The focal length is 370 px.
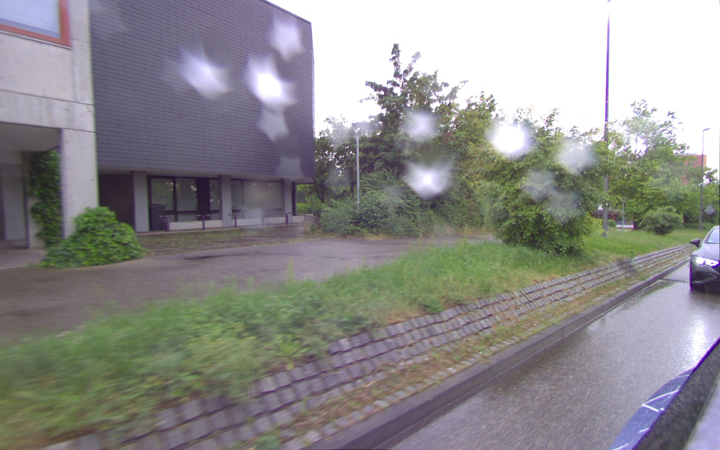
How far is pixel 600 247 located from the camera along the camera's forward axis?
10697 mm

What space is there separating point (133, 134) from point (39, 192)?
161 inches

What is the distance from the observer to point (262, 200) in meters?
22.1

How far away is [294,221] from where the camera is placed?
20834 millimetres

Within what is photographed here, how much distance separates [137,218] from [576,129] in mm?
15351

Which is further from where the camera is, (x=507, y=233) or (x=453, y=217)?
(x=453, y=217)

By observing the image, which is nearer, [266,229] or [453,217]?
[266,229]

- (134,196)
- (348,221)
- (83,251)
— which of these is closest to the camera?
(83,251)

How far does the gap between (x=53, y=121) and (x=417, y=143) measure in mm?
12719

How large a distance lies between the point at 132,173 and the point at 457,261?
13.9m

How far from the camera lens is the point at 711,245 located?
28.1 ft

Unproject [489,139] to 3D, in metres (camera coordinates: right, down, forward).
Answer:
(3.62, -2.11, 9.99)

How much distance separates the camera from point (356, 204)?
542 inches

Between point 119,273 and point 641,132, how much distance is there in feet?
168

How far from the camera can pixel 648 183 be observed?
140 feet

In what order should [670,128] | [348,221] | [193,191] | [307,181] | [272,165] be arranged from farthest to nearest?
[670,128], [307,181], [193,191], [272,165], [348,221]

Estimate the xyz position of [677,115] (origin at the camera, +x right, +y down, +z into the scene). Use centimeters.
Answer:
(3789, -1188, 4375)

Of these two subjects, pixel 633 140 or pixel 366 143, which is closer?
pixel 366 143

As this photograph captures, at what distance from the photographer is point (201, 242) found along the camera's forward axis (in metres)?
10.8

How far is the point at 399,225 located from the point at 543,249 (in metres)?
6.57

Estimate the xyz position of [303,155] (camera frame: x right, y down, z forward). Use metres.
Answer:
(-2.65, -3.19, 19.02)

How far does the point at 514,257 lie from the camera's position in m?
7.21

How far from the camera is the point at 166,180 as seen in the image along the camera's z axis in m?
18.2
